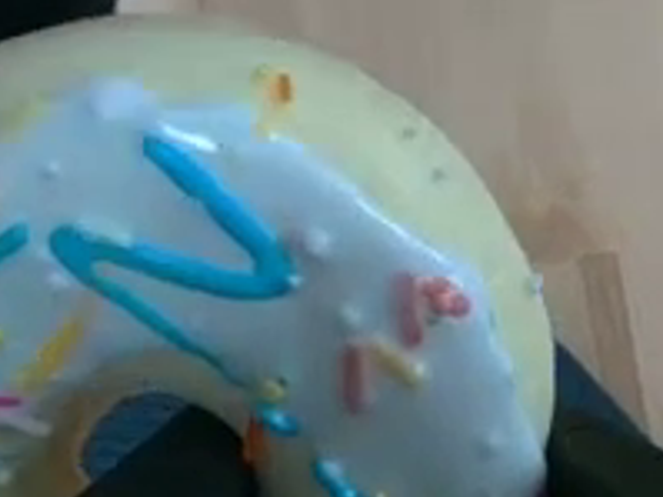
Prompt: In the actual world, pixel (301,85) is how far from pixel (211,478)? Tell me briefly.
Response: About 3.1 cm.

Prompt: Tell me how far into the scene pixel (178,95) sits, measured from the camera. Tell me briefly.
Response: 8.1 cm.

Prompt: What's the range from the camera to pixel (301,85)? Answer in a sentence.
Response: Pixel (301,85) sits about 8.5 cm away.

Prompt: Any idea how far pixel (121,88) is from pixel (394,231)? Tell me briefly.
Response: Around 2.3 cm.

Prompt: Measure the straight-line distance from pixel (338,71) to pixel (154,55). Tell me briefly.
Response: Approximately 1.5 cm.

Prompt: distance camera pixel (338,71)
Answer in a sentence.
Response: I'd estimate 8.8 cm.

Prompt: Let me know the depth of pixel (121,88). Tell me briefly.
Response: 8.1 cm or so.

